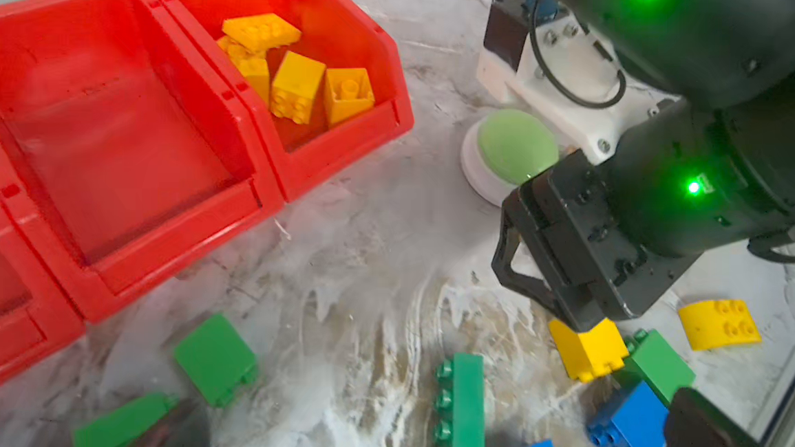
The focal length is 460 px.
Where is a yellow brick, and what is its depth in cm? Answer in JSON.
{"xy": [592, 352], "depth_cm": 31.0}
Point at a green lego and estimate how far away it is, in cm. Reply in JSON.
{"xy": [460, 404], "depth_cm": 27.2}
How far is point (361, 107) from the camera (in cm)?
36.5
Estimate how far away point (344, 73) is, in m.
0.373
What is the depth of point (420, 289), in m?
0.336
